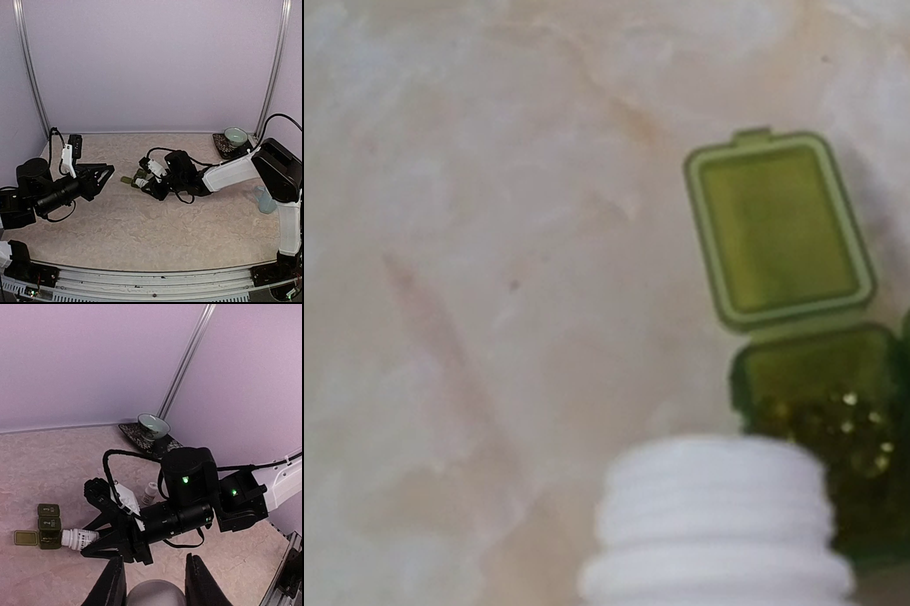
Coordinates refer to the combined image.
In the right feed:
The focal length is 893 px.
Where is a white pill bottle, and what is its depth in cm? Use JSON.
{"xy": [718, 600], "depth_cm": 7.7}
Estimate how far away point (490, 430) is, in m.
0.166
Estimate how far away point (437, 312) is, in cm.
18.0
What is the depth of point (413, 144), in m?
0.204
